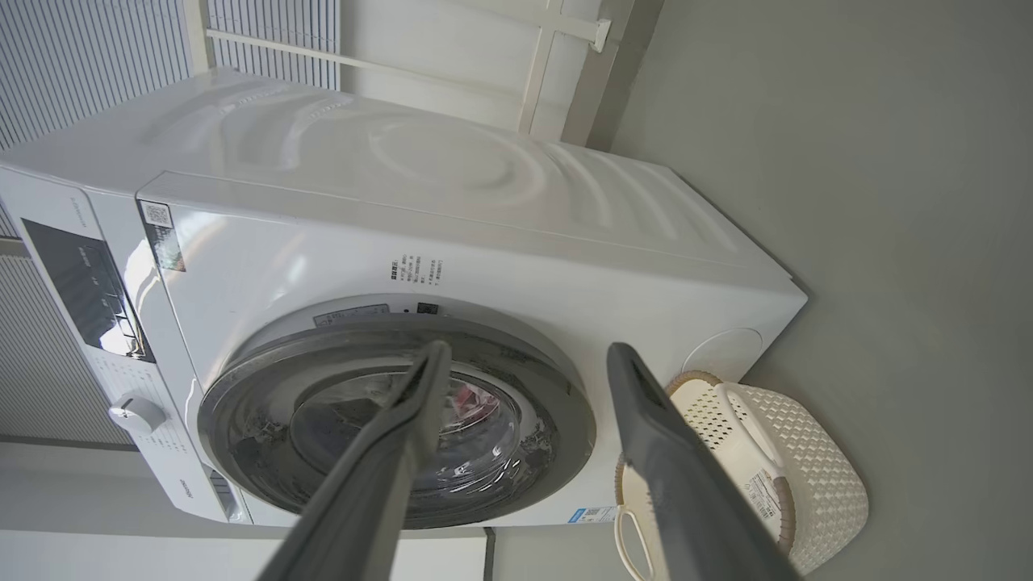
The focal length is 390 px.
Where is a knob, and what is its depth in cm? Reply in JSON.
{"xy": [138, 416], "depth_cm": 44.2}
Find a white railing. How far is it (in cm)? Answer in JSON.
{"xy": [554, 22], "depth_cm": 97.7}
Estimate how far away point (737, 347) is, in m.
0.503
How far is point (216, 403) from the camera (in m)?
0.387
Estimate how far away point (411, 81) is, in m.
1.076
